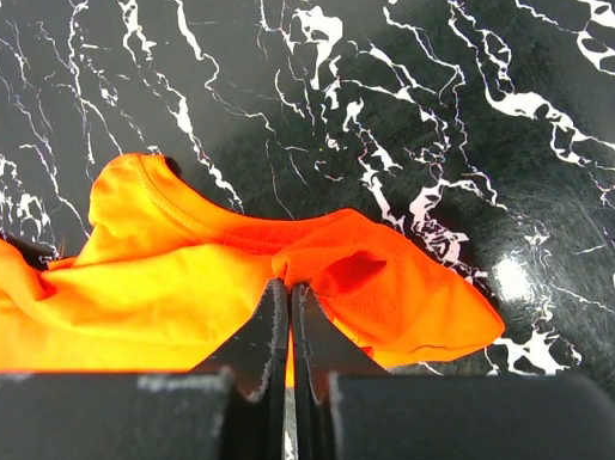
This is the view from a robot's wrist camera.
Question: Quick one: depth of the point at (438, 215) (cm)?
Answer: I'd estimate 30.2 cm.

Question: What's the depth of the point at (153, 106) in this frame (cm)?
Answer: About 37.6 cm.

Question: Where along the depth axis is the point at (428, 122), counting from the camera (cm)?
Answer: 30.2 cm or so.

Question: Tell which is farther away: the point at (480, 138) or the point at (154, 155).
Answer: The point at (154, 155) is further away.

Question: What's the z-distance of the point at (414, 114) from the camera (cm)?
Answer: Maybe 30.5 cm.

Question: What's the camera's distance to the point at (396, 71) (cm)?
Answer: Around 30.8 cm.

Question: Estimate the real-world distance between the point at (153, 106) and the point at (154, 155). Answer in cm.
Answer: I get 4.1 cm.

